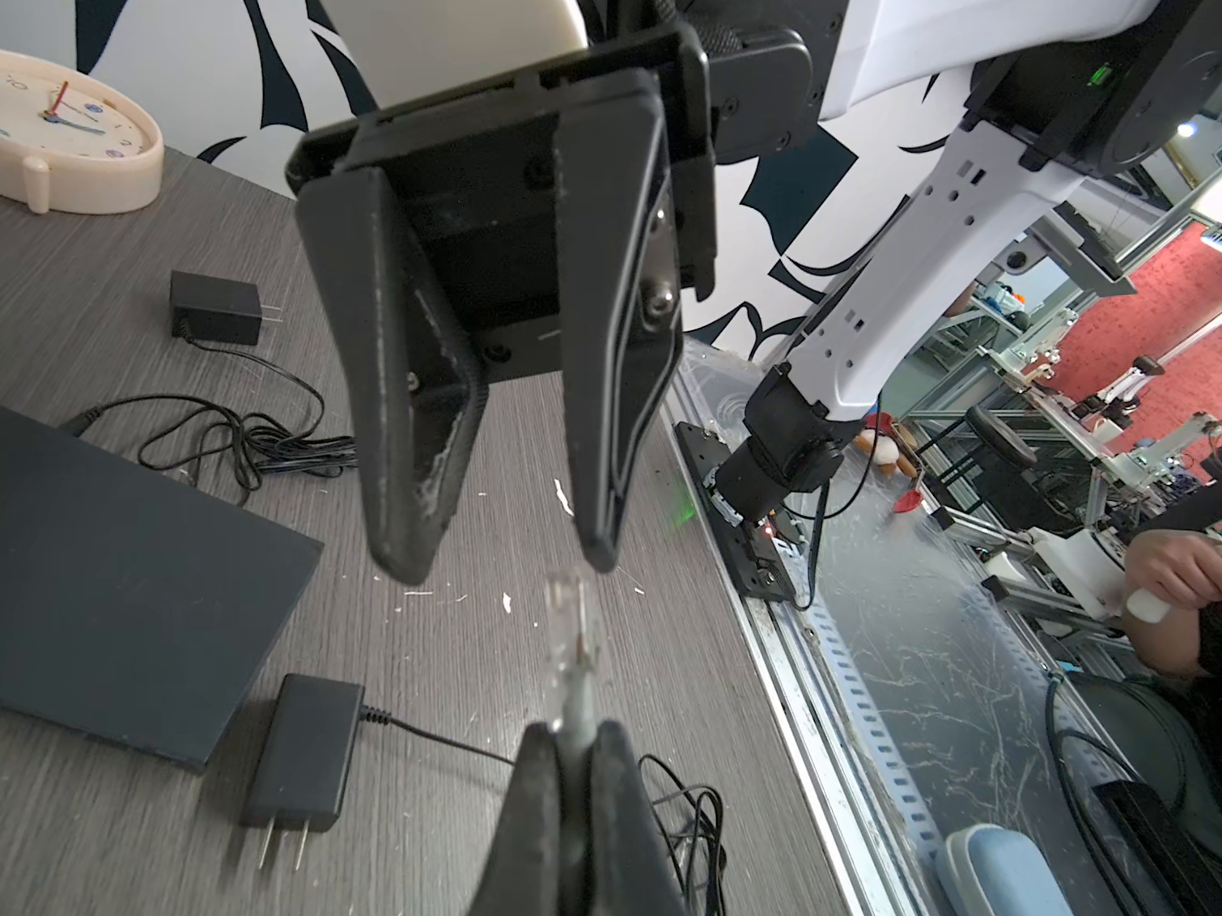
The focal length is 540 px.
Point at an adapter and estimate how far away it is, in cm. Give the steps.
Pixel: (214, 304)
Endpoints: (211, 341), (218, 277)
Size in the image = √((218 − 211)² + (341 − 277)²) = 64 px
True size ≈ 4.1 cm
Depth = focal length × true size / size in the image = 540 × 4.1 / 64 = 34.6 cm
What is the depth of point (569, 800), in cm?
7.7
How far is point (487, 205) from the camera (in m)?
0.123
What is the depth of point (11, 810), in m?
0.188
